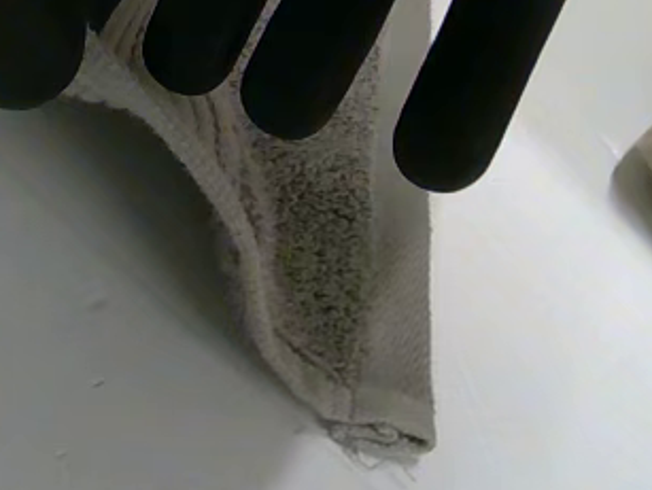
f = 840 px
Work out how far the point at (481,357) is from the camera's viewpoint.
18.3 cm
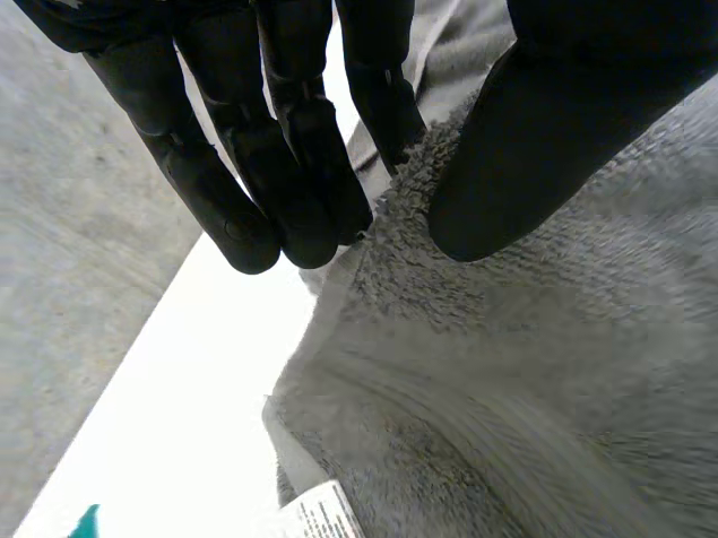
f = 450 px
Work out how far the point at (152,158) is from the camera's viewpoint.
57.2 cm
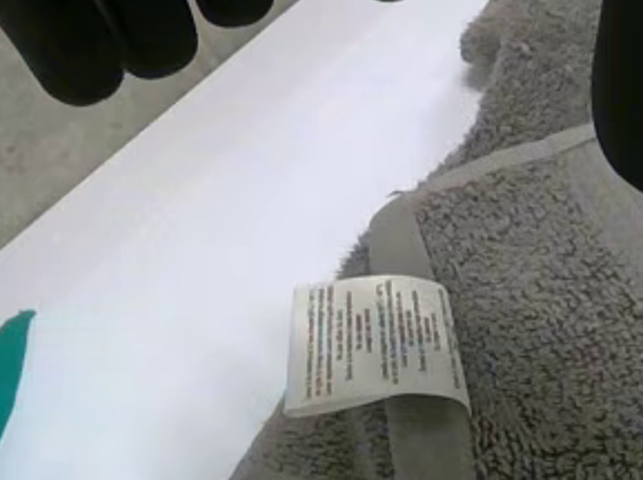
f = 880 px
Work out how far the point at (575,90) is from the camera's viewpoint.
28.8 cm
